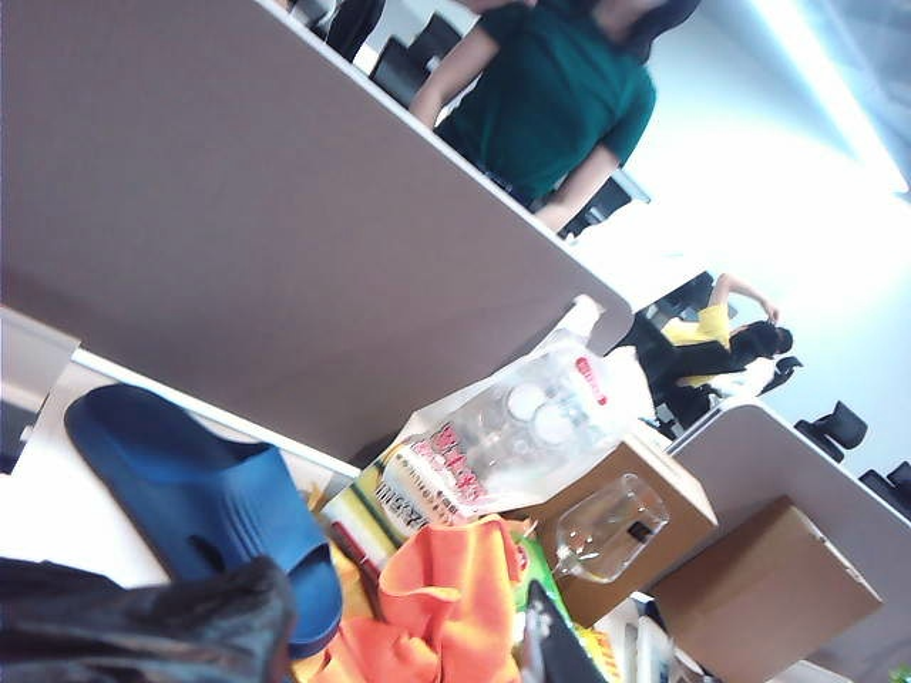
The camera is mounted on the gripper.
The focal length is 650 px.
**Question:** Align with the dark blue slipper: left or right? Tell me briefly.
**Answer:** Easy: left.

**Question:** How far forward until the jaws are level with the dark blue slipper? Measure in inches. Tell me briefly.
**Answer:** 10.6 in more.

